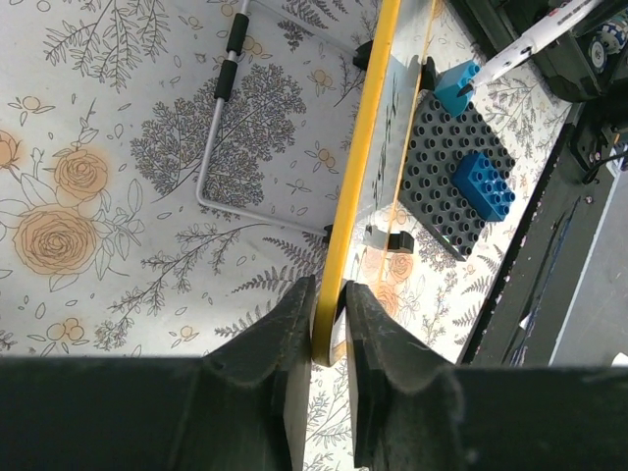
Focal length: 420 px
**Question:** For this image, determine the depth of the surface at (455, 48). Roughly is fine. Tell me briefly.
**Answer:** It's about 40 cm away.

**Question:** nearer the camera? the surface at (159, 236) or the surface at (343, 415)
Tell me briefly.
**Answer:** That would be the surface at (159, 236).

**Question:** The surface at (7, 183) is how far from the camera? Roughly is fine. Tell me briefly.
**Answer:** Close to 24 cm.

**Question:** Any idea how far the surface at (343, 415) is from the surface at (7, 183)? Roughly is fine. Tell me briefly.
**Answer:** The distance is about 28 cm.

